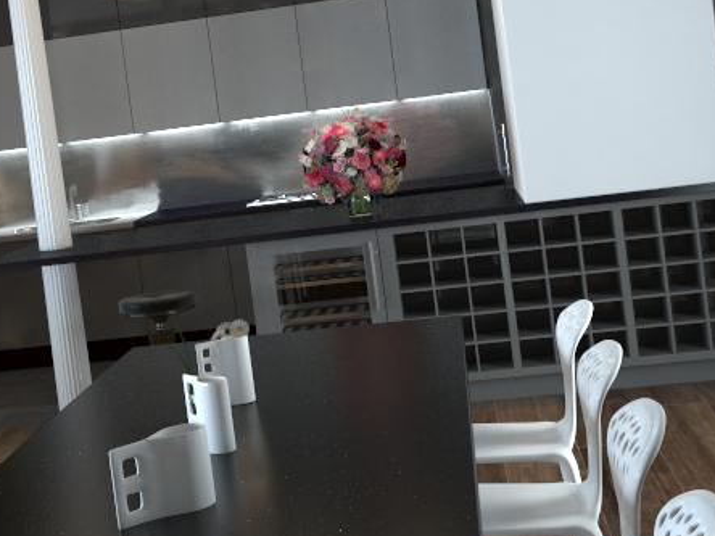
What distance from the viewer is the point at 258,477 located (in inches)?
128

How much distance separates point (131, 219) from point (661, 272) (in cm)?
379

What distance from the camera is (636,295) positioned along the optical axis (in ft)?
22.8

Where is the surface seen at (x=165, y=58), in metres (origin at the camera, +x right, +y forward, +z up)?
(-1.29, 9.52, 1.41)

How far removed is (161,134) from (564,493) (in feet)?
21.3

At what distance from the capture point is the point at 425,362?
4.35 meters

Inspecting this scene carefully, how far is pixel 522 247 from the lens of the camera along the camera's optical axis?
697 cm

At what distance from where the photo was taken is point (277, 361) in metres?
4.65

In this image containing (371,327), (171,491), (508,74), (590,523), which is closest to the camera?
(171,491)

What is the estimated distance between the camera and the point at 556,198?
22.4 feet

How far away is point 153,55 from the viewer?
9522 mm

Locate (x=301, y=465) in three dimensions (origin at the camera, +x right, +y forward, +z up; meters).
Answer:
(-0.13, 3.31, -0.45)

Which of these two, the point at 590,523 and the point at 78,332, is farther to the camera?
the point at 78,332

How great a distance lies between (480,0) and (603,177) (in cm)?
266

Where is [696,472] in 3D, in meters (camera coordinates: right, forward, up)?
(1.24, 5.56, -0.75)

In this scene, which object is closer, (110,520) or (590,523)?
(110,520)

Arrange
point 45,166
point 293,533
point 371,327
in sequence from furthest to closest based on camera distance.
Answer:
point 45,166, point 371,327, point 293,533

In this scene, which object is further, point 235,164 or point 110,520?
point 235,164

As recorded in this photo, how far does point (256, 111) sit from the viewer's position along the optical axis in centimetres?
953

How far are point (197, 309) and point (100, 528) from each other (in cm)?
636

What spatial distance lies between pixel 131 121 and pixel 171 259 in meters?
1.04

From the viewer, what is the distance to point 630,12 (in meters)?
6.70

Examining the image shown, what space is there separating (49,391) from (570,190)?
351cm
